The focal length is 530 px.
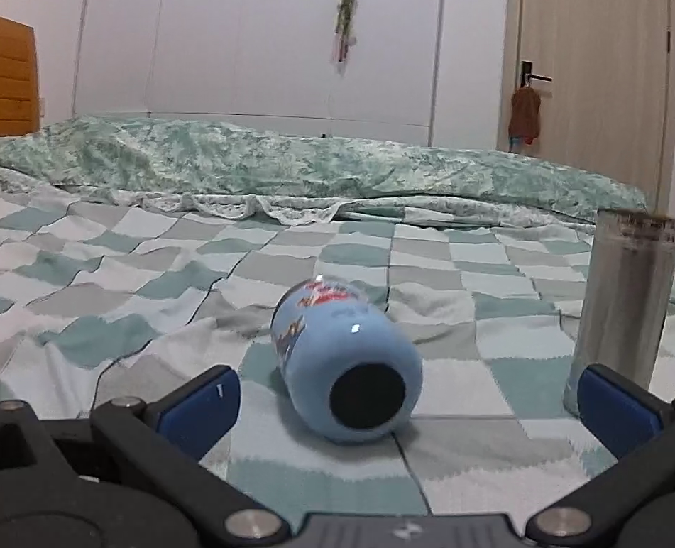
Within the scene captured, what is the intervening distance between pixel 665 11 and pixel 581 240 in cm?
197.7

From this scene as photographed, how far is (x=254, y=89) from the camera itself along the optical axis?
7.469ft

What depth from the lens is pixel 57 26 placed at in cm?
203.9

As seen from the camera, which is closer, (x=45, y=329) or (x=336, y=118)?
(x=45, y=329)

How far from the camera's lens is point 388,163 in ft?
3.849

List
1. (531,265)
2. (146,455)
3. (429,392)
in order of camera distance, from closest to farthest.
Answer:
1. (146,455)
2. (429,392)
3. (531,265)

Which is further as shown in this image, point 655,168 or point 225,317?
point 655,168

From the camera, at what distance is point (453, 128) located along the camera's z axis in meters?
2.271

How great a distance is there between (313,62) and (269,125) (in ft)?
1.139

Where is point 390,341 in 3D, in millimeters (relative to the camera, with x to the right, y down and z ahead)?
(30, 39, 304)

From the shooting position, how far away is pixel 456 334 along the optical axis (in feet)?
1.613

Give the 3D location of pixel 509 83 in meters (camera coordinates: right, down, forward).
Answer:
(0.767, -0.865, 2.208)

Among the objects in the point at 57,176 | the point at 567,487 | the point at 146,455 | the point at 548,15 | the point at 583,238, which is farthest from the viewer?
the point at 548,15

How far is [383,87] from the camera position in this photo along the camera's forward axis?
224.4 cm

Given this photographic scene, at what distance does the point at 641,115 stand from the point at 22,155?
8.395 feet

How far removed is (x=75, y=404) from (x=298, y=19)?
2.242m

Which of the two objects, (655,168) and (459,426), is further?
(655,168)

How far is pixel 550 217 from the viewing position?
1.096 meters

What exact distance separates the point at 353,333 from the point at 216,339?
18.0cm

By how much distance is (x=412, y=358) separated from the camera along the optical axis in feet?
1.018

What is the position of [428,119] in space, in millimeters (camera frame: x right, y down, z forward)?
(396, -687, 2268)

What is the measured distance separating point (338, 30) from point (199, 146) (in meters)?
1.218

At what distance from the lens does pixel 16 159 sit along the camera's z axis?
3.685ft
